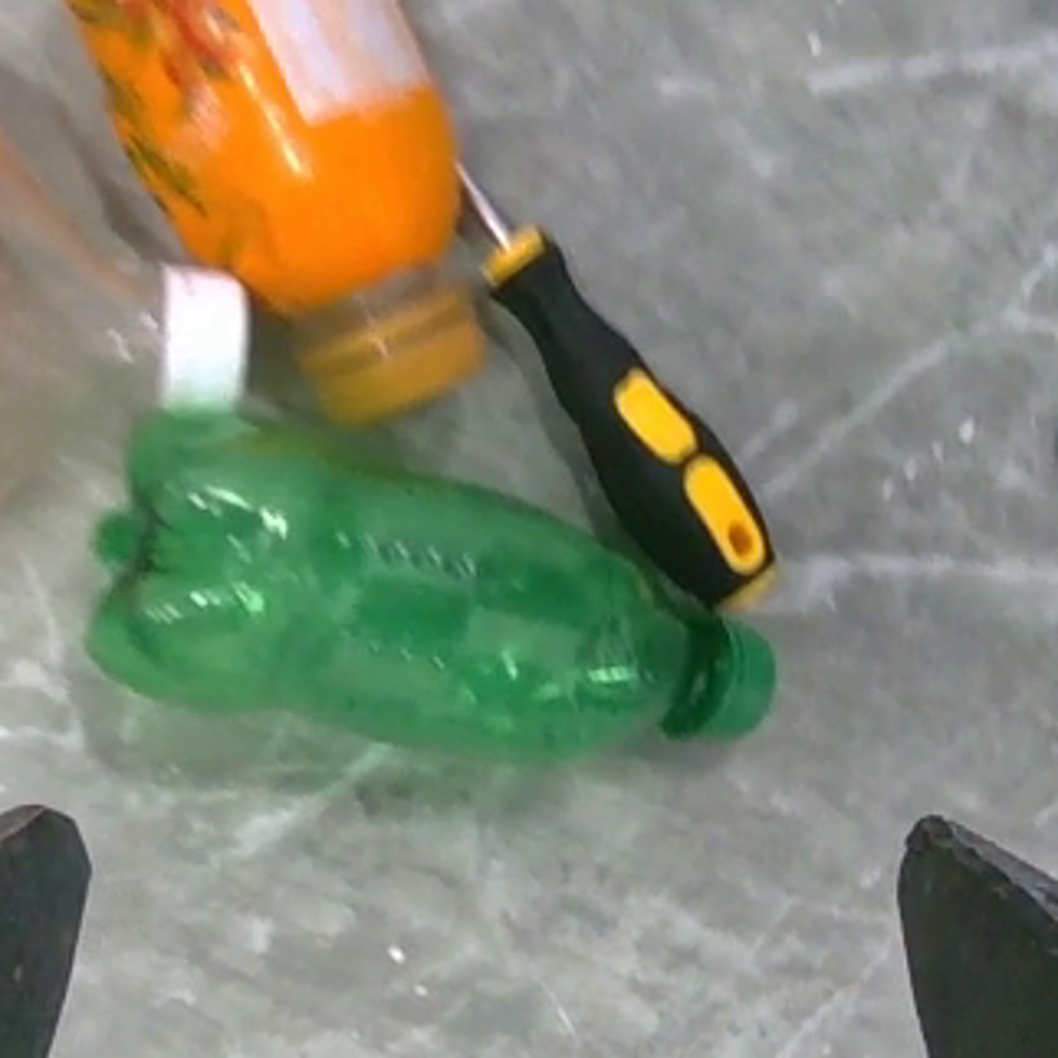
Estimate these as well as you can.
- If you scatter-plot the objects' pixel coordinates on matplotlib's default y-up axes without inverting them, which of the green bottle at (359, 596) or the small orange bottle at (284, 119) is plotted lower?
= the small orange bottle
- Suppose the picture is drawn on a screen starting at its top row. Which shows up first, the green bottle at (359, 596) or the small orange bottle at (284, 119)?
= the small orange bottle
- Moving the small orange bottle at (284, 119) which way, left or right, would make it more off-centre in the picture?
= left
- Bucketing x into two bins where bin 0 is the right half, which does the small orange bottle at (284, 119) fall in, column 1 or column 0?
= column 1
